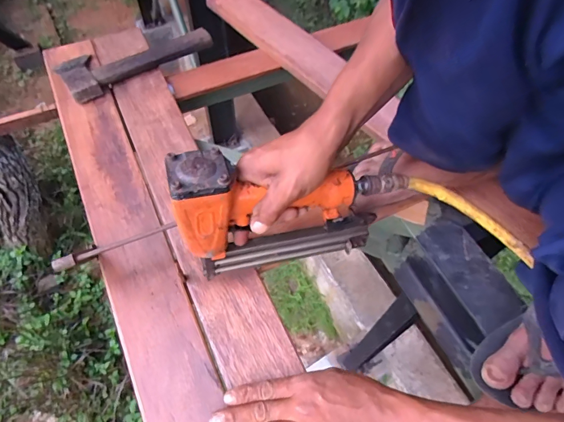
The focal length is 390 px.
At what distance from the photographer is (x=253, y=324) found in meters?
0.472

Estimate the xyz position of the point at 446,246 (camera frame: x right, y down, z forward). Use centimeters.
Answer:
(23.9, 5.2, 56.7)

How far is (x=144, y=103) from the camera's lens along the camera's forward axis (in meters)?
0.666

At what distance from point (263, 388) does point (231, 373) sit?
4.4 cm

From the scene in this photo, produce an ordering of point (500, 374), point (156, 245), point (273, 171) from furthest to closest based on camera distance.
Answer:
point (156, 245), point (500, 374), point (273, 171)

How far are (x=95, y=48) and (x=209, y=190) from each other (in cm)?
53.3

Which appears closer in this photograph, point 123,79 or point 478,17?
point 478,17

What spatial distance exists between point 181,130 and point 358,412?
0.473m

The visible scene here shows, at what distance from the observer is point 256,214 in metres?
0.399

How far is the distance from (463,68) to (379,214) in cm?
32.6

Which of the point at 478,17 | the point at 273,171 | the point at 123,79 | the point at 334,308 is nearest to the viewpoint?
the point at 478,17

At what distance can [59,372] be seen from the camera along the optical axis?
237.0 cm

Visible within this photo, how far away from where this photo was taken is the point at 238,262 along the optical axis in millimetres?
467

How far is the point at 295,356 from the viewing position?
1.477 feet

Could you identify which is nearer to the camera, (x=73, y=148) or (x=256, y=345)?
(x=256, y=345)

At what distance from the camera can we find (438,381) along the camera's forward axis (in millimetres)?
2294

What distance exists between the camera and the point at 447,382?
2303mm

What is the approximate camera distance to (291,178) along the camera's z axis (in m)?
0.371

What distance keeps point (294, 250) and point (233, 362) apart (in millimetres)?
148

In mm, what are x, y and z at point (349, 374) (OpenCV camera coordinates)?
(72, 177, 421)

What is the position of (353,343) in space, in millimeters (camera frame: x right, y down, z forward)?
(441, 823, 2427)

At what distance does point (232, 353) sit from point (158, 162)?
1.006 feet

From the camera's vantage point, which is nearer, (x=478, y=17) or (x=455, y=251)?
(x=478, y=17)
